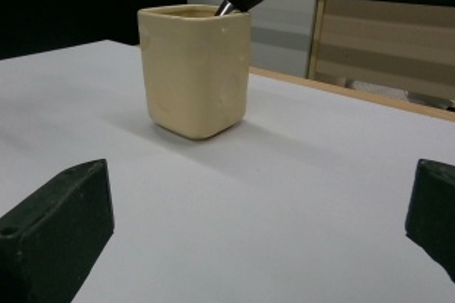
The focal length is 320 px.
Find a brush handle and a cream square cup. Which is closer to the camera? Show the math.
Brush handle: at (226, 8), depth ~ 28.3 cm
Cream square cup: at (195, 44), depth ~ 25.1 cm
Comparison: 25.1 < 28.3
Closer: cream square cup
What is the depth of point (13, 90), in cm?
41.0
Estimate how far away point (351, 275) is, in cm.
17.7
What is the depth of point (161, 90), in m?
0.291
